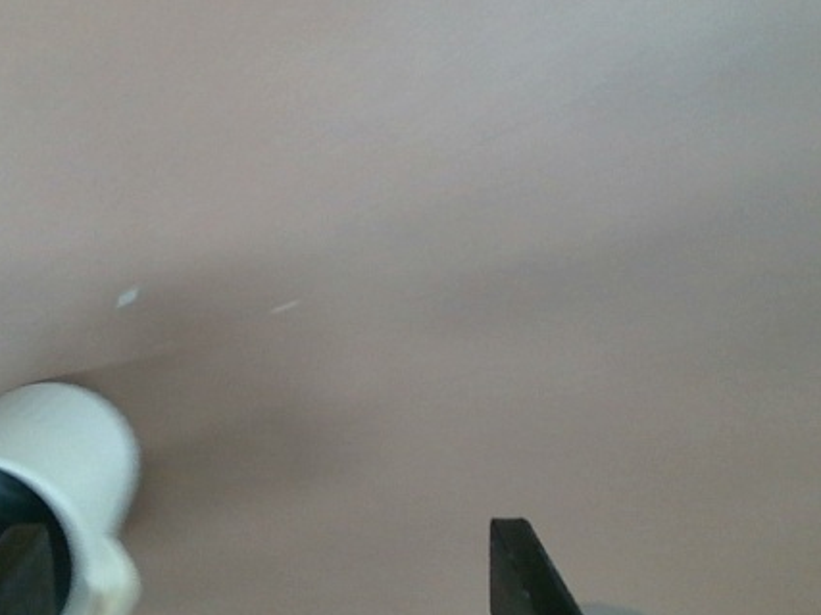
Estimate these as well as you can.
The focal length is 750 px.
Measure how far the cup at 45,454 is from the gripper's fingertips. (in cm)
13.4 centimetres
